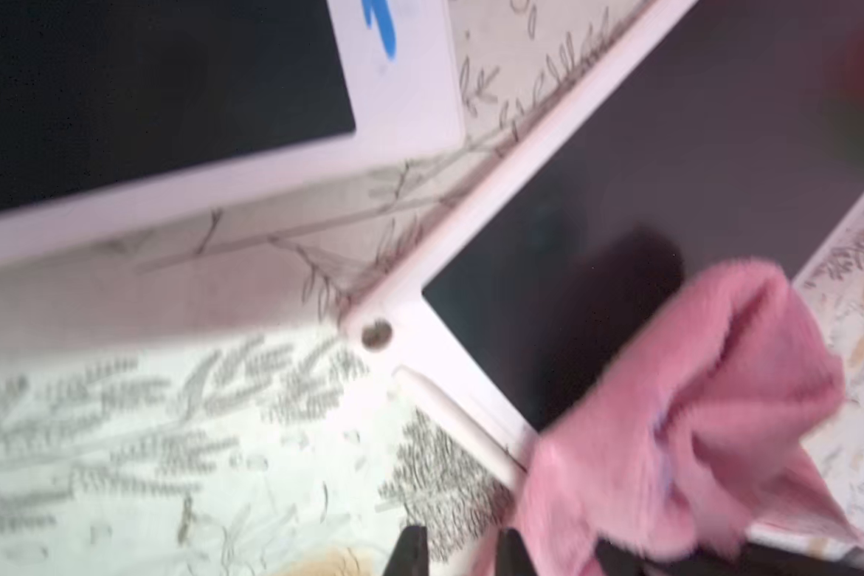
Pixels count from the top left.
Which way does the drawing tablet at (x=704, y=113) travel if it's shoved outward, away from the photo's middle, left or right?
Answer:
Right.
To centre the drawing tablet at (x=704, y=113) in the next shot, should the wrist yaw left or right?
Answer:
Right.
